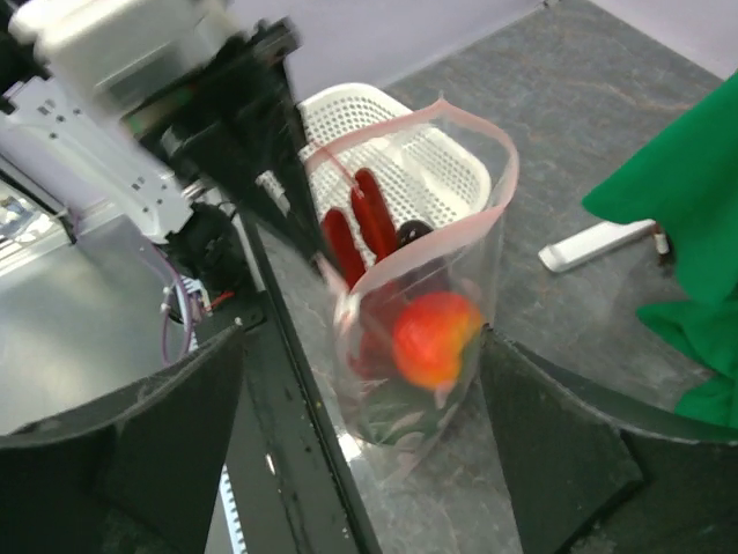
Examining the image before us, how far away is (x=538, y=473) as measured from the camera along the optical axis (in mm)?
101

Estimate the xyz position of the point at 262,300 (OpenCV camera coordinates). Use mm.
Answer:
(-151, 33, 638)

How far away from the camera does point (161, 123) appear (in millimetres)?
175

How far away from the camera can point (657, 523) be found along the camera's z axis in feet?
0.20

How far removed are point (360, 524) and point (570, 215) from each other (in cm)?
45.3

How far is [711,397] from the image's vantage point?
1.420 feet

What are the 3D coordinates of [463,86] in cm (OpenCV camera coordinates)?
(16.1, -32.5, 76.7)

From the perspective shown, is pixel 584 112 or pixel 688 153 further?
pixel 584 112

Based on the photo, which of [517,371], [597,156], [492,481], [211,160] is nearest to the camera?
[517,371]

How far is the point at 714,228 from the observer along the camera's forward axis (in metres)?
0.26

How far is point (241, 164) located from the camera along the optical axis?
19.8 cm

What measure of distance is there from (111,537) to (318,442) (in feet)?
1.54

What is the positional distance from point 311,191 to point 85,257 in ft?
2.37

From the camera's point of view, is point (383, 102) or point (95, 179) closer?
point (95, 179)

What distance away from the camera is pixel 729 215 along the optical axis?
0.25 m

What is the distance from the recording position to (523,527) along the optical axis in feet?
0.36

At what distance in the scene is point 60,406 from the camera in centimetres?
63.2

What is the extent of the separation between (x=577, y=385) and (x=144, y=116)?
0.17 meters

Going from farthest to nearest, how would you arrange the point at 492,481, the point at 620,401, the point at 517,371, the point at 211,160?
the point at 492,481 > the point at 211,160 > the point at 517,371 > the point at 620,401

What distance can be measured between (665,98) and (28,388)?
1029 mm

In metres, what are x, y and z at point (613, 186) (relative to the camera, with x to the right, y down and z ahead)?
(0.154, -0.057, 0.283)

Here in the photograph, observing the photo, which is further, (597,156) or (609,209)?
(597,156)

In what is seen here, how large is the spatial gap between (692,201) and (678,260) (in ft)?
0.15
